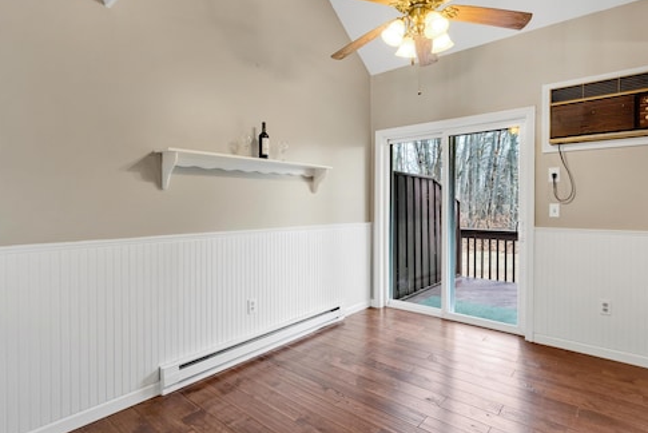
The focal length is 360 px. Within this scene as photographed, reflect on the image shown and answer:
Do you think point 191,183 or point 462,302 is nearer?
point 191,183

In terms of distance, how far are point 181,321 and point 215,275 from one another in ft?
1.29

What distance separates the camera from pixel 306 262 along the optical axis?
11.6 feet

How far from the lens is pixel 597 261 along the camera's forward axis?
9.57 feet

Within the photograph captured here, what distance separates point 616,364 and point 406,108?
9.89 feet

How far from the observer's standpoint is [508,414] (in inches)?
84.0

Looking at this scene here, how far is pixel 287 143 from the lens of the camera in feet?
10.8

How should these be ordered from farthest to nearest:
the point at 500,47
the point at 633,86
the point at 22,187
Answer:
1. the point at 500,47
2. the point at 633,86
3. the point at 22,187

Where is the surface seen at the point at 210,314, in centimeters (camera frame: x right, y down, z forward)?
(-85, 74, 274)

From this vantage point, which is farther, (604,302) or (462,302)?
(462,302)

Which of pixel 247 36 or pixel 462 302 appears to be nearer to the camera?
pixel 247 36

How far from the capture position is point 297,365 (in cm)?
283

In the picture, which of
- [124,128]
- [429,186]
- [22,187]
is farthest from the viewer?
[429,186]

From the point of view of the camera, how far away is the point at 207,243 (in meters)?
2.71

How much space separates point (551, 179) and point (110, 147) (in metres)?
3.43

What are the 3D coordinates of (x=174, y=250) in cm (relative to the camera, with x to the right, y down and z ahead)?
(-104, 23, 252)

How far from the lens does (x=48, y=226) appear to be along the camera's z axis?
6.54 feet

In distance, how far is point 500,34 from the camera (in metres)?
3.26

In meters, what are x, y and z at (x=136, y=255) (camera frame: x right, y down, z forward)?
(-1.20, 0.25, 2.33)

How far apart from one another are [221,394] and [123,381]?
1.99 ft

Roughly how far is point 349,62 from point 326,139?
1006mm

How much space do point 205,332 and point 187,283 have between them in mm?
404

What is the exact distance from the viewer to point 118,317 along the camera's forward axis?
2.26 m
